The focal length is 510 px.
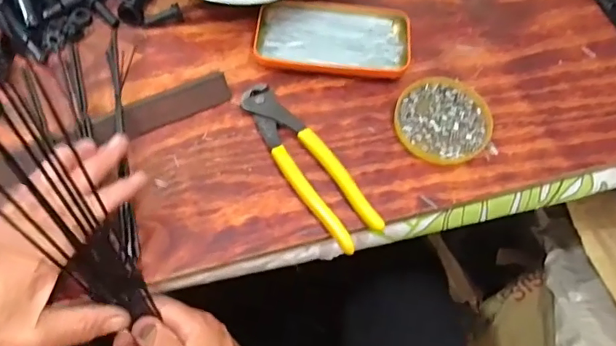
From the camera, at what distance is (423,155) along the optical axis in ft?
1.482

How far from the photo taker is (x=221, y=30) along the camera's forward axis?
50.0 cm

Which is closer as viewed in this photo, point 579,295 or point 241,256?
point 241,256

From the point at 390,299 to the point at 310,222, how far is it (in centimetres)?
26.4

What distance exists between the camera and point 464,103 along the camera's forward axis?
477 mm

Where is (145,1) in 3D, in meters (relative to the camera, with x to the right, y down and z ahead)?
(-0.164, -0.174, 0.504)

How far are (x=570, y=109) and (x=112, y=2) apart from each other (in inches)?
17.85

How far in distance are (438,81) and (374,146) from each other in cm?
9.4

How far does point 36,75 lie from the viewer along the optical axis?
44.3cm

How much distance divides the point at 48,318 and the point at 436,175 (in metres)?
0.315

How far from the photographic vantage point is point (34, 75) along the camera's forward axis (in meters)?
0.444

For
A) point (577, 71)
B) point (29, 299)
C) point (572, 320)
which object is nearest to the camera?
point (29, 299)

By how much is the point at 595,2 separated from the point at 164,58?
45.3 centimetres

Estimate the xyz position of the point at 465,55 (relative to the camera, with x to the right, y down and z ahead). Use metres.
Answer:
(0.154, -0.115, 0.507)

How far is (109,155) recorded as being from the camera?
0.375 meters

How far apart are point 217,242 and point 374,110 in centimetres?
18.5

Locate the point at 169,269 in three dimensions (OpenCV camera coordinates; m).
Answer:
(-0.107, 0.074, 0.394)

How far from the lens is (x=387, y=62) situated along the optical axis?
0.492m

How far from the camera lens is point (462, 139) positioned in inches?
18.12

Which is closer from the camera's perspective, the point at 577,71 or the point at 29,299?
the point at 29,299

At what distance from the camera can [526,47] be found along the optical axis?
52.1cm

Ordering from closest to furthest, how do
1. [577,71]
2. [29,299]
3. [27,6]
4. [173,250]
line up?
[29,299] < [173,250] < [27,6] < [577,71]
